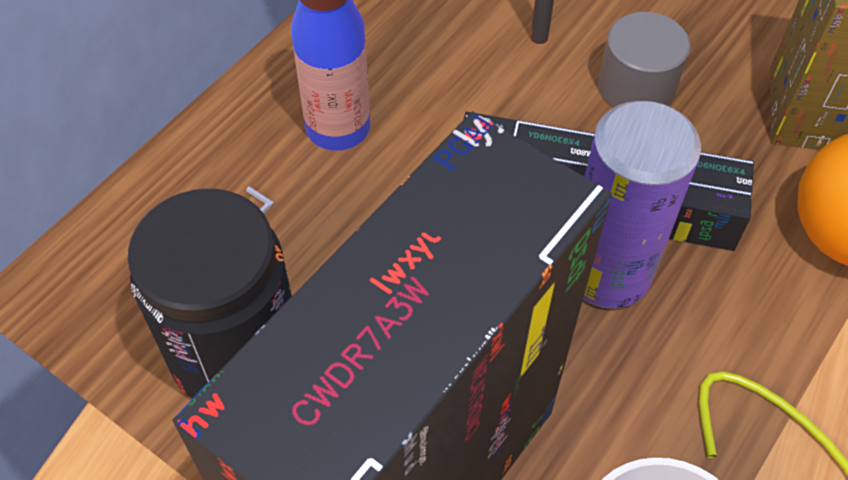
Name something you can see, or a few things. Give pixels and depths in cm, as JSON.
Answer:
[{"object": "can", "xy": [643, 198], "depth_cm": 50.7}, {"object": "cylinder", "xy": [643, 59], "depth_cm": 65.4}]

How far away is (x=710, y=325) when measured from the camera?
602mm

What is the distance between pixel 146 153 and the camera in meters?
0.669

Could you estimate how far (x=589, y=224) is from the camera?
38.7 cm

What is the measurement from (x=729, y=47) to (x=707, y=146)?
0.307ft

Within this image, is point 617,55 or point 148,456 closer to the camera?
point 148,456

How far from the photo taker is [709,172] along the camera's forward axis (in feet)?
2.019

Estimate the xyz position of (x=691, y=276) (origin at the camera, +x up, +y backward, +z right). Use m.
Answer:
(-0.022, -0.620, 0.163)

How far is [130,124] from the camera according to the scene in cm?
112.9

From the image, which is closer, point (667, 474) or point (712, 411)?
point (667, 474)

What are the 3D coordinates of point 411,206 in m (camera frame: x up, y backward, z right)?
(0.013, -0.386, -0.005)

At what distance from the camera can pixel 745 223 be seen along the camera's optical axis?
60.3 centimetres

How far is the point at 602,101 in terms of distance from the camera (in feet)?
2.279

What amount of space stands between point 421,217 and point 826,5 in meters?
0.338

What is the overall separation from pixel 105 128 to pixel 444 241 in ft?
2.621

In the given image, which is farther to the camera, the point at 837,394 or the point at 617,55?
the point at 617,55

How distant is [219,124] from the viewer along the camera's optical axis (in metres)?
0.682

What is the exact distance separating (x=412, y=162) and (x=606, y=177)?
0.186m
